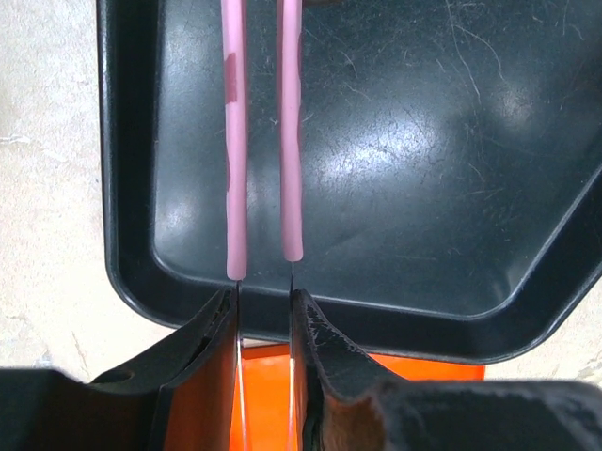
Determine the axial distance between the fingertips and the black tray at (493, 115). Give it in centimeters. 7.6
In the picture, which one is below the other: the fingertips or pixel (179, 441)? pixel (179, 441)
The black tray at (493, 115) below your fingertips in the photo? no
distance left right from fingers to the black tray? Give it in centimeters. 9.9 right
